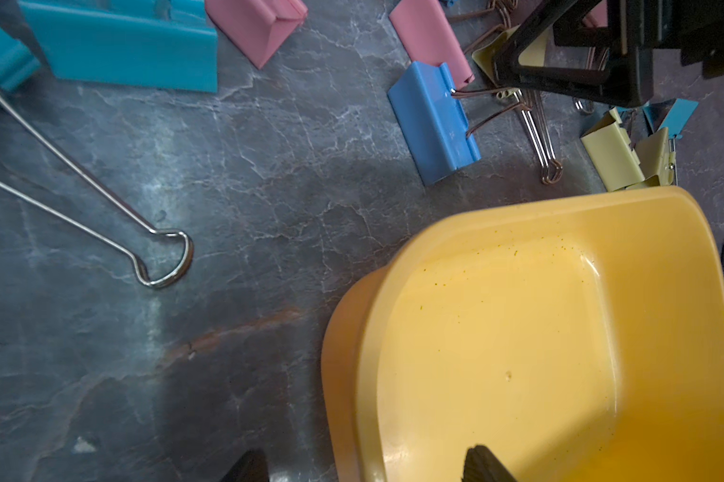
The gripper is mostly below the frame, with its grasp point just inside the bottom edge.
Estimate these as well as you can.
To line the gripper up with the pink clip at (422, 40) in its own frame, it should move 3.0 centimeters to the right and 11.9 centimeters up.
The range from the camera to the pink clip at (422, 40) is 17.1 centimeters.
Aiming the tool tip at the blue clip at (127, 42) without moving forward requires 7.7 centimeters to the left and 10.6 centimeters up.
